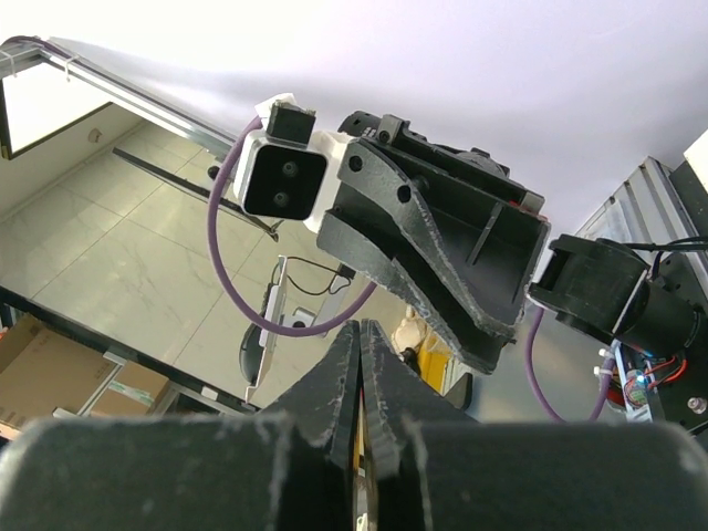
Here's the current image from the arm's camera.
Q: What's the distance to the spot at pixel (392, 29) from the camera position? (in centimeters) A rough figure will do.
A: Approximately 60 cm
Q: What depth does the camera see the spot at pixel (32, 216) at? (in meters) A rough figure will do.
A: Approximately 2.79 m
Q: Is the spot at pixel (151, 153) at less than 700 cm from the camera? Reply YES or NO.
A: YES
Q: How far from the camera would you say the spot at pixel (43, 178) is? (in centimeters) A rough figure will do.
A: Approximately 282 cm
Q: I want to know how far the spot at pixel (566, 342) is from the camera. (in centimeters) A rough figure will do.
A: Approximately 62 cm
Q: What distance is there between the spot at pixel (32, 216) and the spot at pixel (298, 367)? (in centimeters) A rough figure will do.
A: Approximately 177 cm
